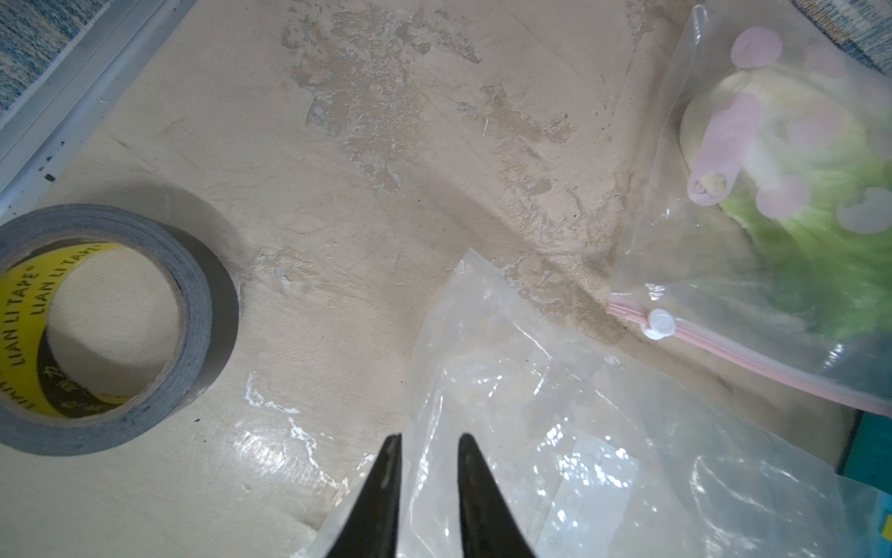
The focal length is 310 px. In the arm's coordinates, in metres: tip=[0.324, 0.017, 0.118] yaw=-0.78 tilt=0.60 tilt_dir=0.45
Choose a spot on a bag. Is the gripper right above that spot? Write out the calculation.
Bag: pixel (757, 242)
Where the gripper would land: (396, 373)
Error right in the image ~ 0.276 m
Error up in the image ~ 0.081 m
Image right, in the arm's axes = (cos(yaw), sin(yaw)) = (cos(-0.78), sin(-0.78)) = (0.711, -0.703)
Image up, in the arm's axes = (-sin(yaw), cos(yaw)) = (0.703, 0.711)
Move = error right * image right + error up * image up = 0.276 * (0.711, -0.703) + 0.081 * (0.703, 0.711) = (0.253, -0.136) m
New position = tip + move = (0.324, 0.017) + (0.253, -0.136) = (0.577, -0.119) m
Distance to move = sqrt(0.253**2 + (-0.136)**2) = 0.287 m
Lined up (within 0.02 m)? 0.287 >= 0.02, so no
